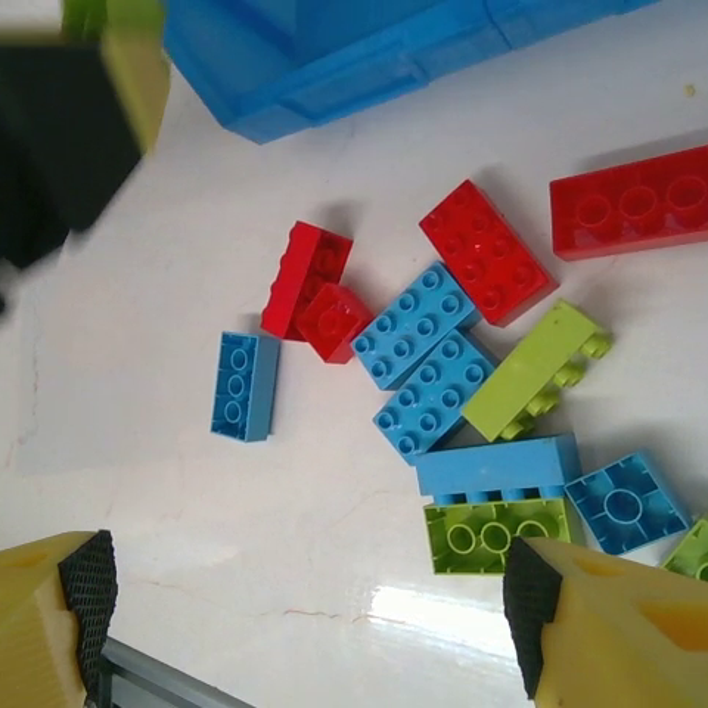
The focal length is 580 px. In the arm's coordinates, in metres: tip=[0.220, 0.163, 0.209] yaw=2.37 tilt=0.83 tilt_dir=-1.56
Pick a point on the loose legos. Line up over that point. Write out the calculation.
Loose legos: at (453, 369)
Going straight down, the gripper lands at: (572, 468)
Offset right in the image: about -0.052 m
Offset up in the image: about 0.042 m
Image right, in the arm's axes = (cos(yaw), sin(yaw)) = (cos(2.37), sin(2.37)) = (-0.717, 0.697)
Image up, in the arm's axes = (-sin(yaw), cos(yaw)) = (-0.697, -0.717)
Move = offset right * image right + offset up * image up = -0.052 * (-0.717, 0.697) + 0.042 * (-0.697, -0.717) = (0.008, -0.066) m
Target = tip + move = (0.220, 0.163) + (0.008, -0.066) = (0.228, 0.097) m
Length of the move = sqrt(0.008^2 + (-0.066)^2) = 0.066 m
Already lined up (within 0.02 m)? 0.066 >= 0.02, so no
